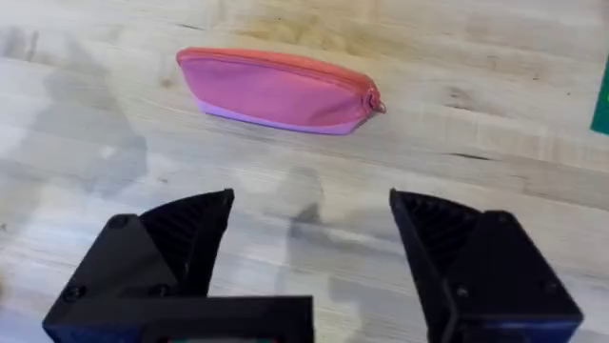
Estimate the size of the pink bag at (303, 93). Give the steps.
Actual size ≈ 24.2 cm
Edges: (184, 76), (384, 106)
Size in pixels = √((384 - 184)² + (106 - 76)²) = 202 px
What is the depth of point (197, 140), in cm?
45.4
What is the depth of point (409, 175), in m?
0.43
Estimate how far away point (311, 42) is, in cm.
46.2
